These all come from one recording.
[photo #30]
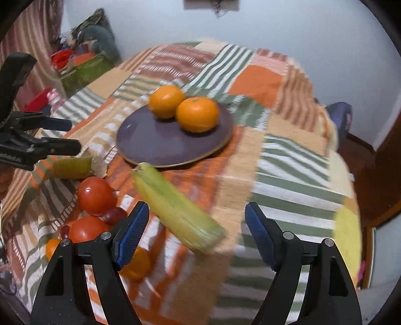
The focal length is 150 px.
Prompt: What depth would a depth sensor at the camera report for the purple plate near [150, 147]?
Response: Looks like 0.220 m.

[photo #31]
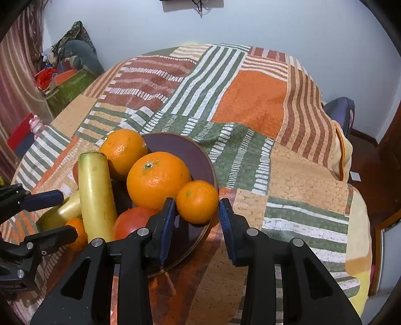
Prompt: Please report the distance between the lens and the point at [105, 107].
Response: 0.291 m or so.

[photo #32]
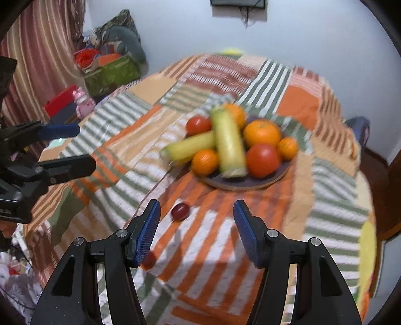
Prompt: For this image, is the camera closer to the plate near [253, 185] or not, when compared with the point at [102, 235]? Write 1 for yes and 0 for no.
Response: 0

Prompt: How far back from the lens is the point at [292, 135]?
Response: Depth: 0.282 m.

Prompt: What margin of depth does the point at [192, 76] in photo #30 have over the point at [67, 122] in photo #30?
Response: Something like 0.192 m.

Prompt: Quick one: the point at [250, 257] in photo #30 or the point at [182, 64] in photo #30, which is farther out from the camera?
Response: The farther one is the point at [182, 64] in photo #30.

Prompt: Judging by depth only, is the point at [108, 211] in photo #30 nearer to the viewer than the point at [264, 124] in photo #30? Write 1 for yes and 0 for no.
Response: 1

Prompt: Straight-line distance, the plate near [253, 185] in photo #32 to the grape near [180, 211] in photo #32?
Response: Roughly 0.102 m in a straight line.

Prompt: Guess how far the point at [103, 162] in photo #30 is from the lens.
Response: I'd estimate 0.211 m.

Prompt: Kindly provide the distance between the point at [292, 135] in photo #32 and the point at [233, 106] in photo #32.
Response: Somewhere around 0.149 m.

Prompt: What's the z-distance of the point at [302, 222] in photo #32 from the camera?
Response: Estimated at 0.162 m.

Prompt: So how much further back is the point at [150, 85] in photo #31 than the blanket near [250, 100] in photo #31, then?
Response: About 0.059 m.

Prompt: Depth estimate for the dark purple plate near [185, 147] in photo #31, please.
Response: About 0.188 m.

